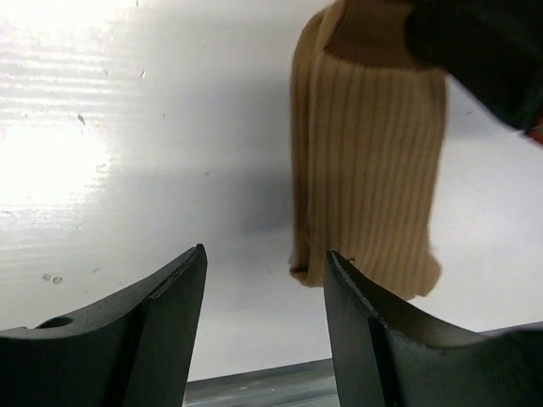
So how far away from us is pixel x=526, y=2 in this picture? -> The depth is 120 millimeters.
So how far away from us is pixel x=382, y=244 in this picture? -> The depth is 206 millimeters.
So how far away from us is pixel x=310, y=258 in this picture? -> The depth is 198 millimeters.
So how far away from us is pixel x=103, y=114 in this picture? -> The depth is 168 millimeters.
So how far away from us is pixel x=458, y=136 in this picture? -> The depth is 218 millimeters.
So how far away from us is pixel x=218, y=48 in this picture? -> The depth is 170 millimeters.
